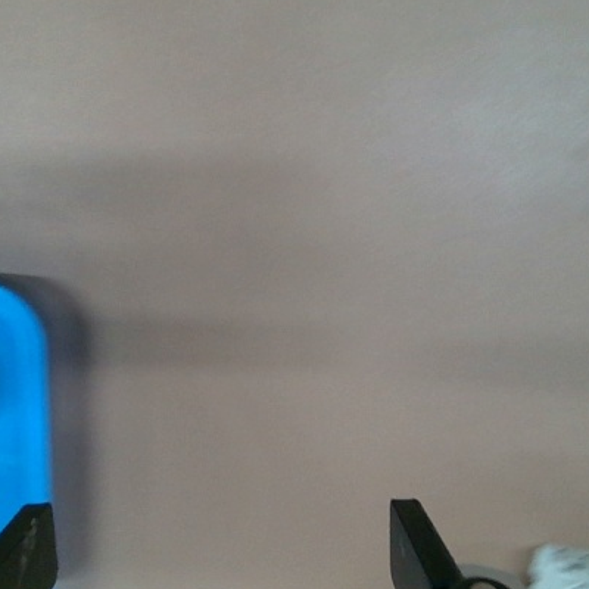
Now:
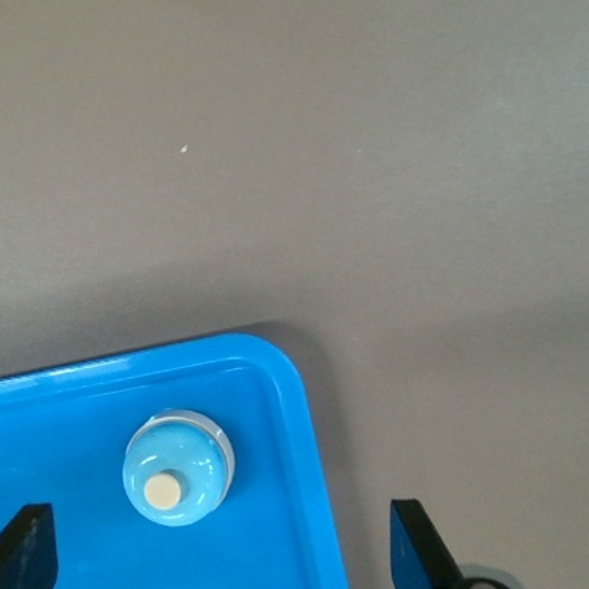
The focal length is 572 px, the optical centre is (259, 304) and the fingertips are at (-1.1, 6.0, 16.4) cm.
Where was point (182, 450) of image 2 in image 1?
out of view
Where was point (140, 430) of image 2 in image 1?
out of view
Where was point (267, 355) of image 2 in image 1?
[16, 312]
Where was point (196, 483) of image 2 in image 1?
out of view
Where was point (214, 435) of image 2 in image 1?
out of view
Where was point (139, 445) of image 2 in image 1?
out of view
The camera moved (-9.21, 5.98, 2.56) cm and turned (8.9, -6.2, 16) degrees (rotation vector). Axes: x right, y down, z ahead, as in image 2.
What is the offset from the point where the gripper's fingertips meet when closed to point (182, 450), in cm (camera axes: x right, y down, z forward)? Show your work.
Match in image 1: out of view, so can't triangulate
Depth ~ 30.9 cm
Right of the camera = (x - centre x) * depth / focal length = (182 - 259) * 30.9 / 572 = -4.2 cm
Down from the camera = (y - centre y) * depth / focal length = (450 - 304) * 30.9 / 572 = 7.9 cm
Offset = (right, down, depth) - fingertips = (-4.2, 7.9, 30.9) - (-1.1, 6.0, 16.4) = (-3.1, 1.9, 14.5) cm
Would closing now pinch that exact spot? no
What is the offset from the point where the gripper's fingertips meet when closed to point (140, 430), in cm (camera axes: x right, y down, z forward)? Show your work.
Match in image 1: out of view, so can't triangulate
Depth ~ 32.9 cm
Right of the camera = (x - centre x) * depth / focal length = (140 - 259) * 32.9 / 572 = -6.8 cm
Down from the camera = (y - centre y) * depth / focal length = (430 - 304) * 32.9 / 572 = 7.2 cm
Offset = (right, down, depth) - fingertips = (-6.8, 7.2, 32.9) - (-1.1, 6.0, 16.4) = (-5.7, 1.2, 16.5) cm
Would closing now pinch that exact spot? no
